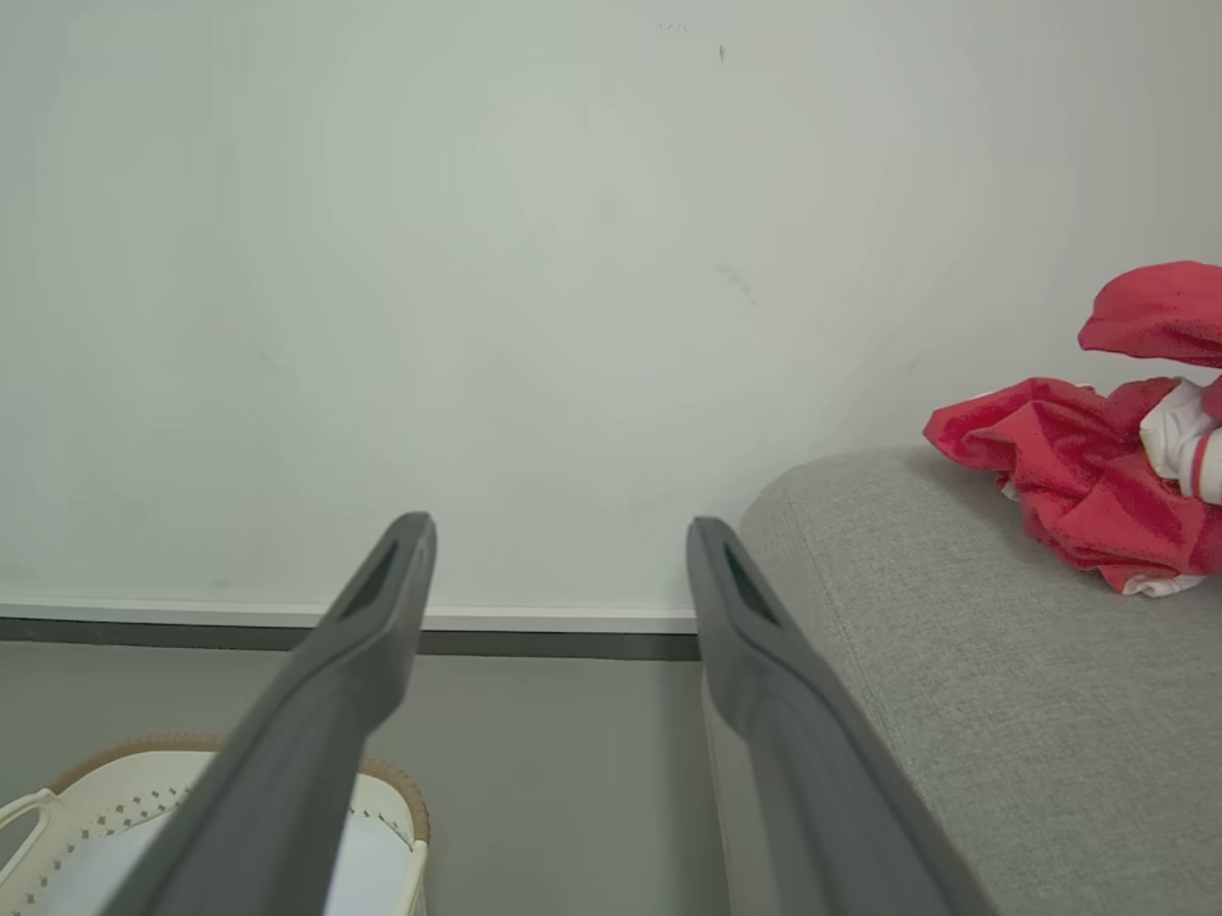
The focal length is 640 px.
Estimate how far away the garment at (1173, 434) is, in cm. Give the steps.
Actual span ≈ 15.0 cm
Opposite edges: (1161, 593), (1188, 263)
Apparent span = √((1188 - 1161)² + (593 - 263)²) = 331 px
Depth = focal length · actual span / apparent span = 640 · 15.0 / 331 = 29.0 cm
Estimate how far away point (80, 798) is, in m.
0.465
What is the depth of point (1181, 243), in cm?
48.7
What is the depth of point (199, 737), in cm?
49.5
